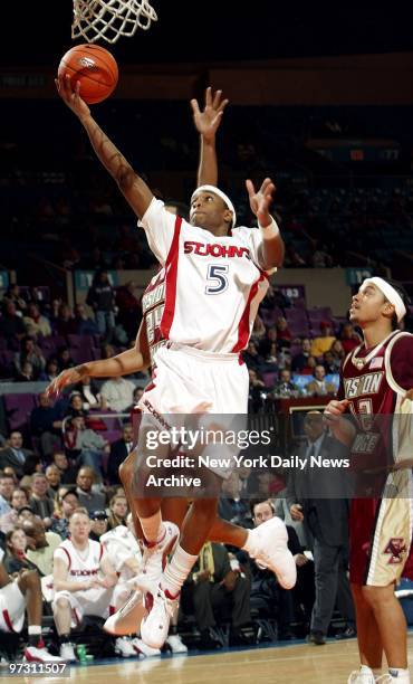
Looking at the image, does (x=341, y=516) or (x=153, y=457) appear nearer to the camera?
(x=153, y=457)

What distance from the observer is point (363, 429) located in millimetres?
7020

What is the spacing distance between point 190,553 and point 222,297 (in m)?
1.35

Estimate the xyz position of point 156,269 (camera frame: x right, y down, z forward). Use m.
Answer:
(-0.84, -1.22, 20.00)

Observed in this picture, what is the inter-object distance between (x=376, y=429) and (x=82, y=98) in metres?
2.56

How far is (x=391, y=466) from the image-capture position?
272 inches

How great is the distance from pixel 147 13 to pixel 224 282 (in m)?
1.52

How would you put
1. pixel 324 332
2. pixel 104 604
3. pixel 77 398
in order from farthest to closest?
pixel 324 332 → pixel 77 398 → pixel 104 604

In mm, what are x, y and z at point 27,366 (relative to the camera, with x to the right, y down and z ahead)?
(-2346, 314, 15477)

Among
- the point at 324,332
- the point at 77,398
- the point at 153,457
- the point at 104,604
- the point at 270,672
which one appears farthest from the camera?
the point at 324,332

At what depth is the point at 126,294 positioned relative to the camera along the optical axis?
18.3m

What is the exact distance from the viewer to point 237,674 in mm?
9141

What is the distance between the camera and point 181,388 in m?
6.09

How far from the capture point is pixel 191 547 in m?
6.19

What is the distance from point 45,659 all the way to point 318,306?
1230 centimetres

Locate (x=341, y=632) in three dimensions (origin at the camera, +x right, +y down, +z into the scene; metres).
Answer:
(1.36, 2.92, 11.93)

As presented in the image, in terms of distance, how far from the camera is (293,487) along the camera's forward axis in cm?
1156

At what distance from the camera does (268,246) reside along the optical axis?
241 inches

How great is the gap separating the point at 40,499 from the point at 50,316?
6.08 metres

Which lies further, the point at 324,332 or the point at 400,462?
the point at 324,332

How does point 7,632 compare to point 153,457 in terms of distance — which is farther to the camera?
point 7,632

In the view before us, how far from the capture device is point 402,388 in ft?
22.4

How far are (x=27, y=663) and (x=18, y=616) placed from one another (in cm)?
86
